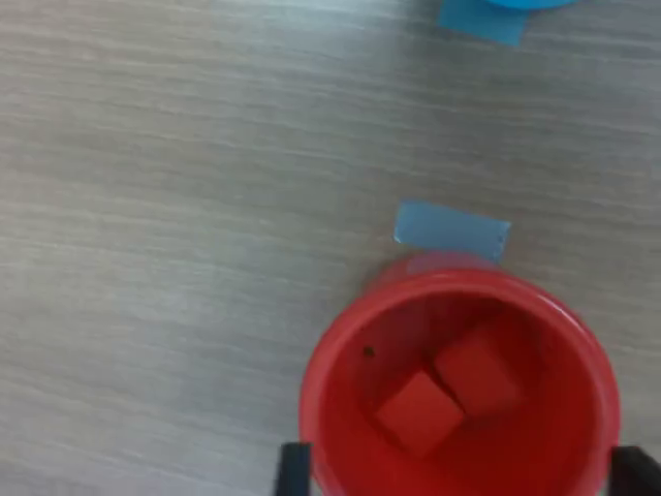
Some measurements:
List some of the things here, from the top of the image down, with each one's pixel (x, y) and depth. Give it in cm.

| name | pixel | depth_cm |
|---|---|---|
| blue tape piece | [483, 19] | 23.6 |
| blue tape piece | [420, 224] | 25.5 |
| red cube | [473, 368] | 24.7 |
| red cube | [420, 414] | 23.8 |
| red cup | [559, 440] | 21.2 |

